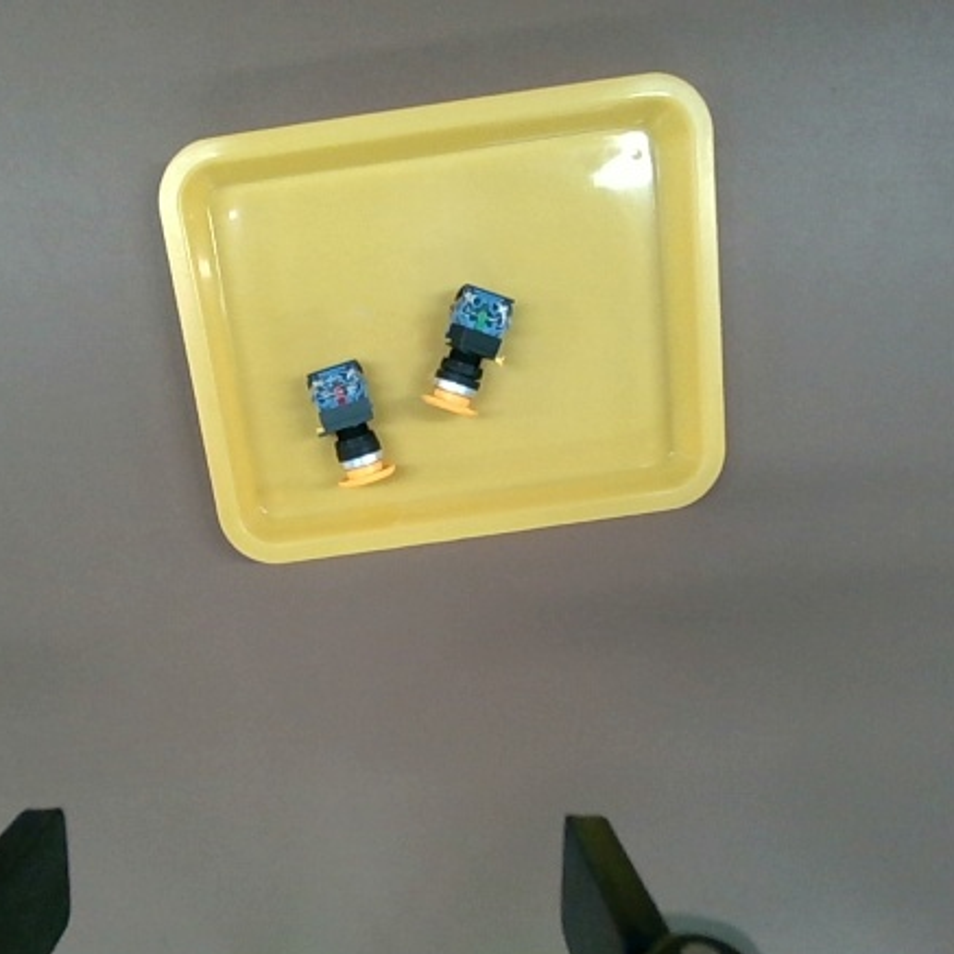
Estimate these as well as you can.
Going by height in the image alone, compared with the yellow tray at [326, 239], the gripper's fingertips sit lower.
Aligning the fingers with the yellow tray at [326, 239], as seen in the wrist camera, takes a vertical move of 0.198 meters up.
